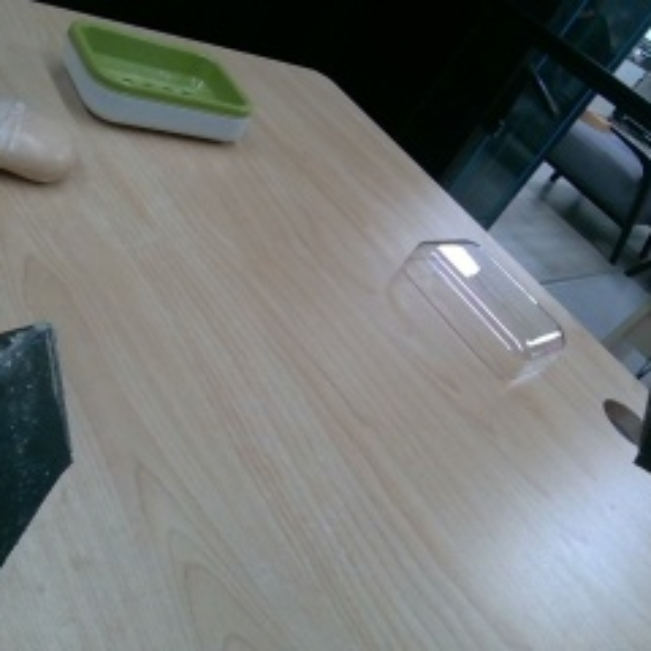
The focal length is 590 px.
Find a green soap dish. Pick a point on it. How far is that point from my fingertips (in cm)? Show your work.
Where the fingertips would meet: at (368, 359), depth ~ 11.2 cm
Green soap dish: at (155, 99), depth ~ 41.7 cm
Forward = object depth - fingertip depth = 41.7 - 11.2 = 30.5 cm
Right of the fingertips ~ -12.6 cm
Down from the fingertips ~ -16.7 cm
Total distance = sqrt(forward**2 + right**2 + down**2) = sqrt(30.5**2 + (-12.6)**2 + (-16.7)**2) = 37.0 cm
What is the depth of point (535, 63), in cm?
142.0
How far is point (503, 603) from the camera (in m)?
0.274
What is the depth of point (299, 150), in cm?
54.8
